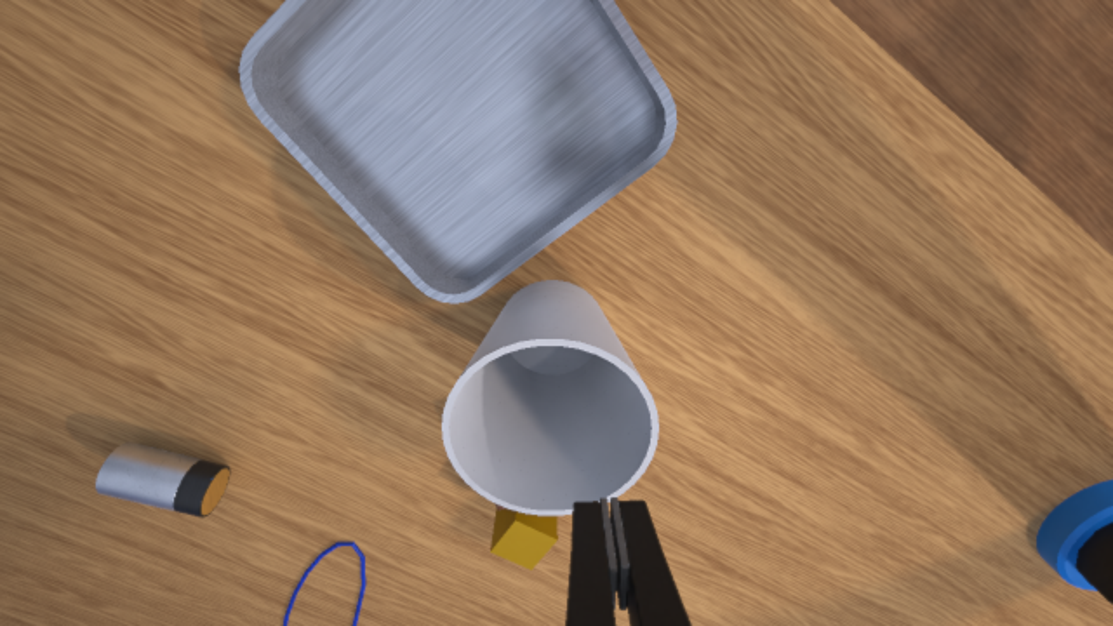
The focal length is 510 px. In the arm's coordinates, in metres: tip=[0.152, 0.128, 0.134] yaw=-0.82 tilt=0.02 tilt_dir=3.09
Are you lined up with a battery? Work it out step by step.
Battery: at (162, 479)
Where the gripper would land: (575, 238)
Error right in the image: about -0.255 m
Error up in the image: about -0.141 m
Image right, in the arm's axes = (cos(yaw), sin(yaw)) = (cos(-0.82), sin(-0.82)) = (0.682, -0.731)
Image up, in the arm's axes = (-sin(yaw), cos(yaw)) = (0.731, 0.682)
Move = error right * image right + error up * image up = -0.255 * (0.682, -0.731) + (-0.141) * (0.731, 0.682) = (-0.277, 0.090) m
New position = tip + move = (0.152, 0.128) + (-0.277, 0.090) = (-0.125, 0.218) m
Length of the move = sqrt((-0.277)^2 + 0.090^2) = 0.291 m
Lined up (within 0.02 m)? 0.291 >= 0.02, so no
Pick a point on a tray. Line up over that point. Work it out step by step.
Tray: at (461, 122)
Where the gripper would land: (575, 238)
Error right in the image: about -0.056 m
Error up in the image: about 0.060 m
Image right, in the arm's axes = (cos(yaw), sin(yaw)) = (cos(-0.82), sin(-0.82)) = (0.682, -0.731)
Image up, in the arm's axes = (-sin(yaw), cos(yaw)) = (0.731, 0.682)
Move = error right * image right + error up * image up = -0.056 * (0.682, -0.731) + 0.060 * (0.731, 0.682) = (0.006, 0.082) m
New position = tip + move = (0.152, 0.128) + (0.006, 0.082) = (0.158, 0.210) m
Length of the move = sqrt(0.006^2 + 0.082^2) = 0.082 m
Lined up already (within 0.02 m)? 0.082 >= 0.02, so no
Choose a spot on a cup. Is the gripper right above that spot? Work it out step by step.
Cup: at (550, 407)
Where the gripper would land: (575, 238)
Error right in the image: about -0.015 m
Error up in the image: about -0.088 m
Image right, in the arm's axes = (cos(yaw), sin(yaw)) = (cos(-0.82), sin(-0.82)) = (0.682, -0.731)
Image up, in the arm's axes = (-sin(yaw), cos(yaw)) = (0.731, 0.682)
Move = error right * image right + error up * image up = -0.015 * (0.682, -0.731) + (-0.088) * (0.731, 0.682) = (-0.075, -0.049) m
New position = tip + move = (0.152, 0.128) + (-0.075, -0.049) = (0.077, 0.079) m
Length of the move = sqrt((-0.075)^2 + (-0.049)^2) = 0.090 m
Lined up (within 0.02 m)? 0.090 >= 0.02, so no
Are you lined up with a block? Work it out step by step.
Block: at (522, 536)
Where the gripper would land: (575, 238)
Error right in the image: about -0.034 m
Error up in the image: about -0.177 m
Image right, in the arm's axes = (cos(yaw), sin(yaw)) = (cos(-0.82), sin(-0.82)) = (0.682, -0.731)
Image up, in the arm's axes = (-sin(yaw), cos(yaw)) = (0.731, 0.682)
Move = error right * image right + error up * image up = -0.034 * (0.682, -0.731) + (-0.177) * (0.731, 0.682) = (-0.153, -0.096) m
New position = tip + move = (0.152, 0.128) + (-0.153, -0.096) = (-0.001, 0.032) m
Length of the move = sqrt((-0.153)^2 + (-0.096)^2) = 0.181 m
Lined up (within 0.02 m)? 0.181 >= 0.02, so no
